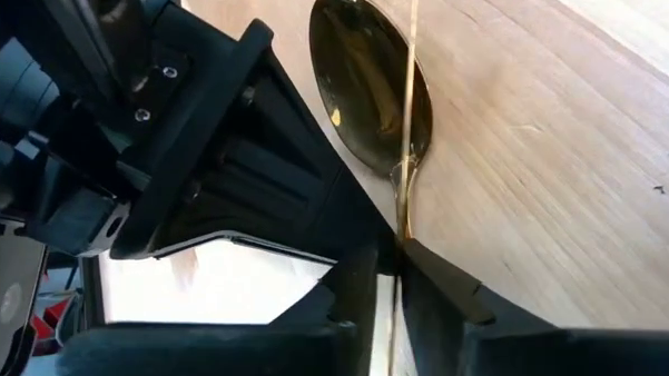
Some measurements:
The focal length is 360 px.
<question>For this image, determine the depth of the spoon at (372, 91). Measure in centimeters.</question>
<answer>12.2cm.</answer>
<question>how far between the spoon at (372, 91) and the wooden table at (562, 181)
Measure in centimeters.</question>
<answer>6.4cm.</answer>
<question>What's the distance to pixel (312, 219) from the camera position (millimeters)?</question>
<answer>115mm.</answer>
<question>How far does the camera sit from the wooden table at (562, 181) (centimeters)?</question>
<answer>8.6cm.</answer>
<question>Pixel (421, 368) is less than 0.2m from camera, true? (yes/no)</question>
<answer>Yes.</answer>
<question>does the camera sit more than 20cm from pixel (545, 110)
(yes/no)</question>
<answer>No.</answer>
